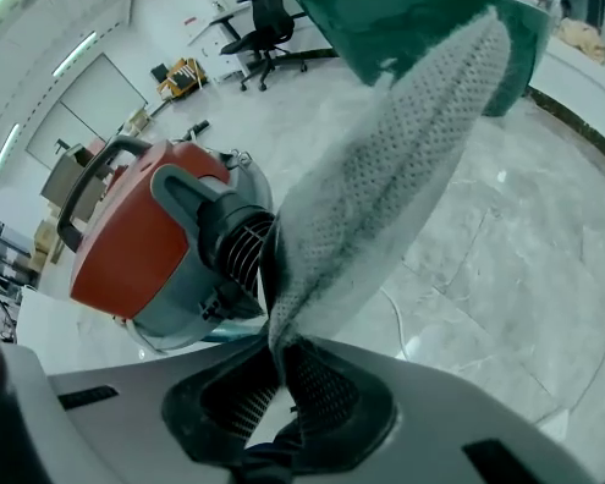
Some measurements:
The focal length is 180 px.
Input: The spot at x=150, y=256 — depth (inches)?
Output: Somewhere near 4.3 inches.
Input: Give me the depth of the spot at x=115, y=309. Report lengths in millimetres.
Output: Its depth is about 103 millimetres.
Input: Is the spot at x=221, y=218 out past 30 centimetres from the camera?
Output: no
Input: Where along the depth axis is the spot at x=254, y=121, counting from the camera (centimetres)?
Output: The depth is 102.6 centimetres.
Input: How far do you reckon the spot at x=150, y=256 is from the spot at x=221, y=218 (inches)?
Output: ~2.5 inches
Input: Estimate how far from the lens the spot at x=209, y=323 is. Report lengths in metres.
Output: 0.159 metres or so.
